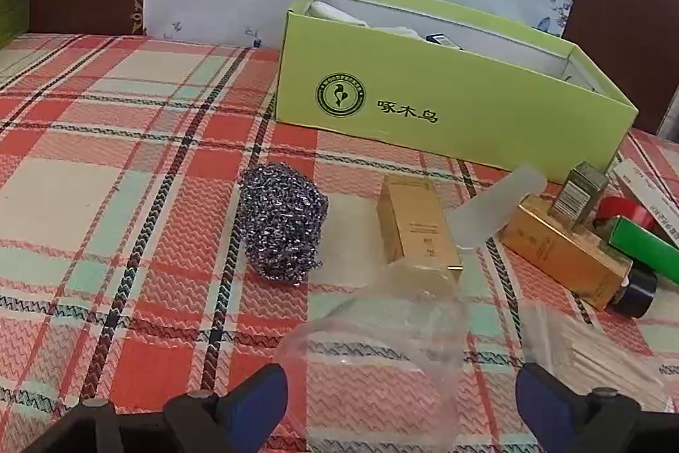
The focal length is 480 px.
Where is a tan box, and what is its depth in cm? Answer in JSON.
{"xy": [592, 269], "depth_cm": 27.3}
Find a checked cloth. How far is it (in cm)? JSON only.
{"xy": [65, 240], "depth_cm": 20.8}
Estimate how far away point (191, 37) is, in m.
0.461
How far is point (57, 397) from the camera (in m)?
0.149
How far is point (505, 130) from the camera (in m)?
0.353
